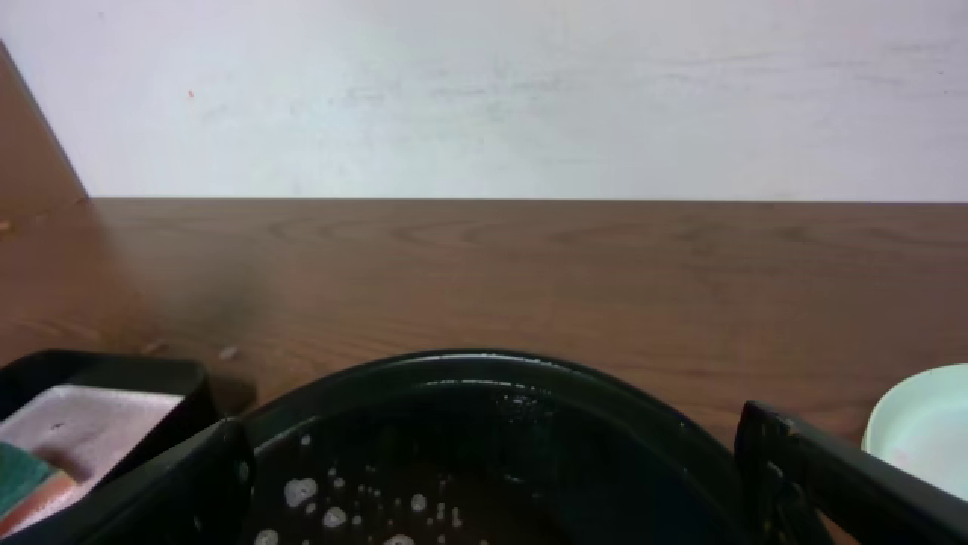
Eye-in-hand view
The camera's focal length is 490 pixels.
Query: Compute the x-y correction (end-effector frame, no approach) needed to point the gripper at the sponge at pixel (35, 483).
Result: left by 265 mm and down by 165 mm
Query: what's the forward distance to the sponge at pixel (35, 483) from the fingertips along the approach axis
Result: approx. 137 mm
